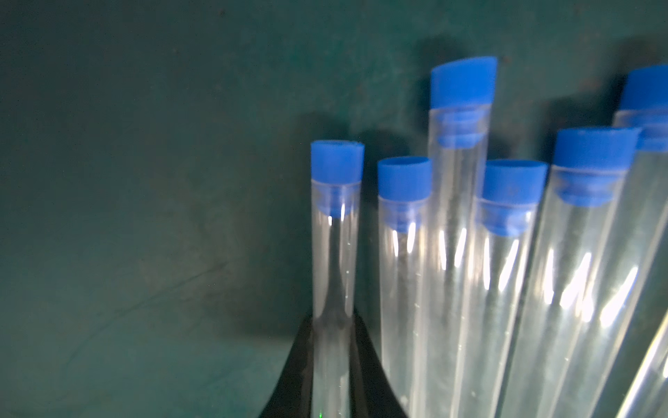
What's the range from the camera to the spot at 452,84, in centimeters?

That's 6.1 centimeters.

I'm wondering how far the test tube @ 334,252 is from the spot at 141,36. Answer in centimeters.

It comes to 8.2 centimeters.

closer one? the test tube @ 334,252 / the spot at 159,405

The test tube @ 334,252 is nearer the lens.

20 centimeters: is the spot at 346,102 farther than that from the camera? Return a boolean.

false

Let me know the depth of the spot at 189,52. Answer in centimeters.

Its depth is about 6.6 centimeters.

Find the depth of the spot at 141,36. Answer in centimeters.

It's roughly 6.6 centimeters from the lens.

